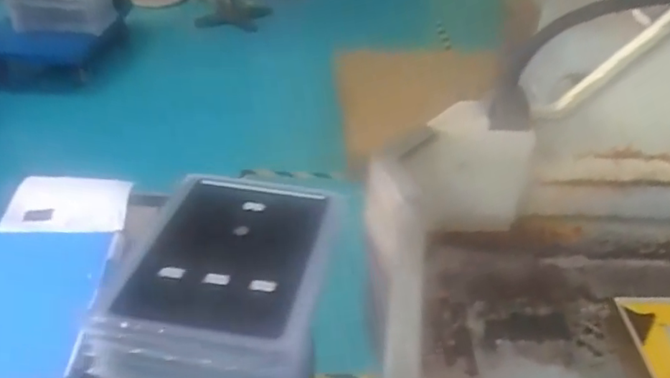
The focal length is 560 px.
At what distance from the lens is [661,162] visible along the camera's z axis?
0.908 metres

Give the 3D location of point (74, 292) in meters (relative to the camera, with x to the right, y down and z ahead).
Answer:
(-0.429, 0.172, 0.948)

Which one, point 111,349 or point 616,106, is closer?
point 111,349

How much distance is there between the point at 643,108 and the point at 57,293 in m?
0.981

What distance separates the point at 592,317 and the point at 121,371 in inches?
30.46

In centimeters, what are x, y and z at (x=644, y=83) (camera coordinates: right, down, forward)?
(45.6, -15.5, 81.0)

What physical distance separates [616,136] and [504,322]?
36.1cm

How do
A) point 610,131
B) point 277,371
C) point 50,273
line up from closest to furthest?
1. point 277,371
2. point 610,131
3. point 50,273

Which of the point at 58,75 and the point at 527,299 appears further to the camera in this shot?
the point at 58,75

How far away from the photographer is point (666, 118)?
0.846m

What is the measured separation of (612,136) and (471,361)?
1.377 feet

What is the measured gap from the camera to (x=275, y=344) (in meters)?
0.632

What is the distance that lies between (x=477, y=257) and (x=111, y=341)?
2.095 ft

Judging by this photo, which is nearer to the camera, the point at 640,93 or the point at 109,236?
the point at 640,93

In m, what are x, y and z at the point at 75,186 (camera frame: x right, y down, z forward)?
(-0.493, -0.003, 1.103)

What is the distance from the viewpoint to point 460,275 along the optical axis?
3.285 feet

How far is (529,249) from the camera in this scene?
103.2 cm

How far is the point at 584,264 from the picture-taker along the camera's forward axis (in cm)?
103.8

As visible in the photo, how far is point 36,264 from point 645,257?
1103 millimetres

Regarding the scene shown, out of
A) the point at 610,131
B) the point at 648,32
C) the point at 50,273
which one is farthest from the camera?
the point at 50,273

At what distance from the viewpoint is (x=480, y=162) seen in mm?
823

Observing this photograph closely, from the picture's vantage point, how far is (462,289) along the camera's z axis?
3.220 ft

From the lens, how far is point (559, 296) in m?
0.992
